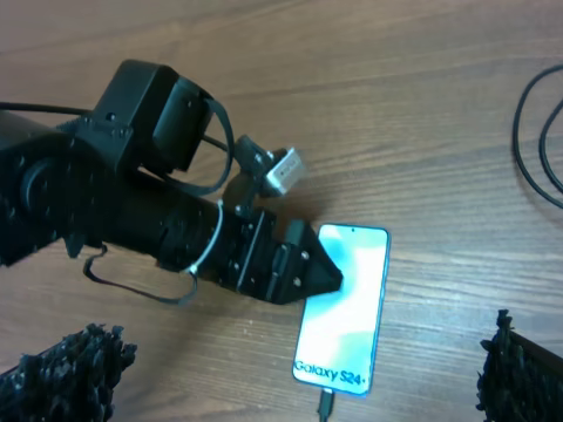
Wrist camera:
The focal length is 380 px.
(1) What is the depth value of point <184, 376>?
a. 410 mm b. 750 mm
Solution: a
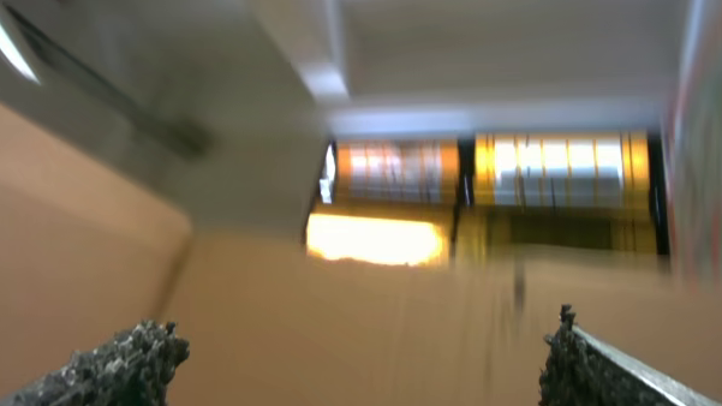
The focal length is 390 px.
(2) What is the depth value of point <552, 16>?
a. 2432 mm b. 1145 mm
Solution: a
